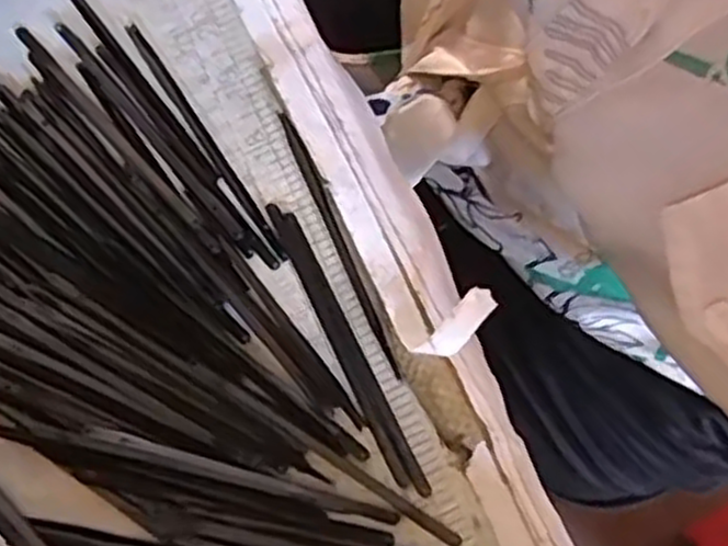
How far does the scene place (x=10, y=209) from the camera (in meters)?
0.273

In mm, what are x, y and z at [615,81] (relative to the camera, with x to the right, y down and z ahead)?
(74, -57, 249)

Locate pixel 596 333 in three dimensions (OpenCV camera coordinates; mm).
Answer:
(106, 28, 381)

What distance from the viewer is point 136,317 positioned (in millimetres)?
264

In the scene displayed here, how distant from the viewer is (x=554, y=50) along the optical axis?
10.70 inches

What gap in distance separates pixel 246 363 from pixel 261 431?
0.022 meters

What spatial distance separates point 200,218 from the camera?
0.272 meters

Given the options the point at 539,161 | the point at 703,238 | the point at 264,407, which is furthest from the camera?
the point at 539,161

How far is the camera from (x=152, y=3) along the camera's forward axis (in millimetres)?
295

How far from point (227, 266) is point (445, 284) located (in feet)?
0.231

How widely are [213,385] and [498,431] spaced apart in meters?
0.090

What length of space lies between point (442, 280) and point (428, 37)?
0.178 m

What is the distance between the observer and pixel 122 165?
0.918 feet

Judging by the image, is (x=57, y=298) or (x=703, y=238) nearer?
(x=703, y=238)

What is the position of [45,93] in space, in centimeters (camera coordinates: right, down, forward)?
(-10.8, -6.1, 28.5)

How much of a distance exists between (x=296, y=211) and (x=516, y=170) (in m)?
0.135

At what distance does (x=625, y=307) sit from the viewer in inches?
14.52

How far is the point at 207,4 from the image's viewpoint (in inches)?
11.59

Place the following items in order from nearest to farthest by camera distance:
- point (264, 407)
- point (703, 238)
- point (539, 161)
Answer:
point (703, 238) < point (264, 407) < point (539, 161)

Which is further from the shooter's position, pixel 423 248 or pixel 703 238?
pixel 423 248

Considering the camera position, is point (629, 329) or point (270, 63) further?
point (629, 329)

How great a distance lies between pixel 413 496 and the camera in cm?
25.8

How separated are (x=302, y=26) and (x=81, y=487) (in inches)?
6.61
